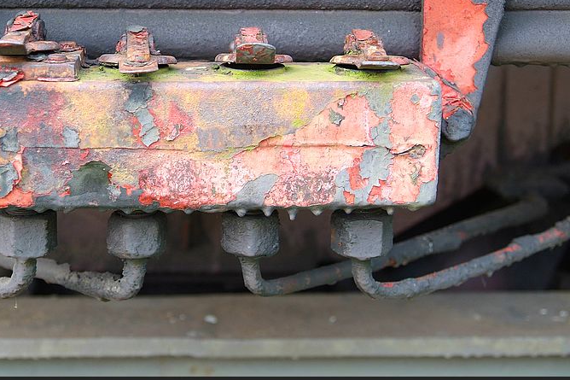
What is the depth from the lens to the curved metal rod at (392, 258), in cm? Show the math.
Edge pixels: (242, 246), (544, 213)
True size across the line of sight ≈ 16.0 cm
Size in pixels = √((544 - 242)² + (246 - 213)²) = 304 px
Focal length ≈ 1810 px
Depth = focal length · true size / size in pixels = 1810 · 16.0 / 304 = 95.3 cm
